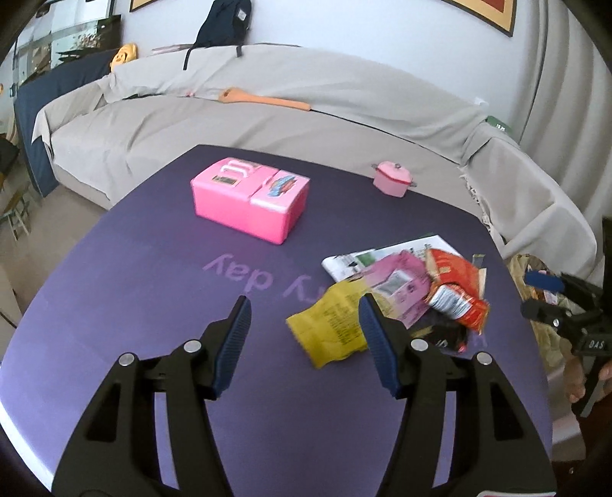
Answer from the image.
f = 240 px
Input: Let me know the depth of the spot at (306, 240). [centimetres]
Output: 24.4
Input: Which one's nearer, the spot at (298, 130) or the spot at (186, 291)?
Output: spot at (186, 291)
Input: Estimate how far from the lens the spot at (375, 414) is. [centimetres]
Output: 12.4
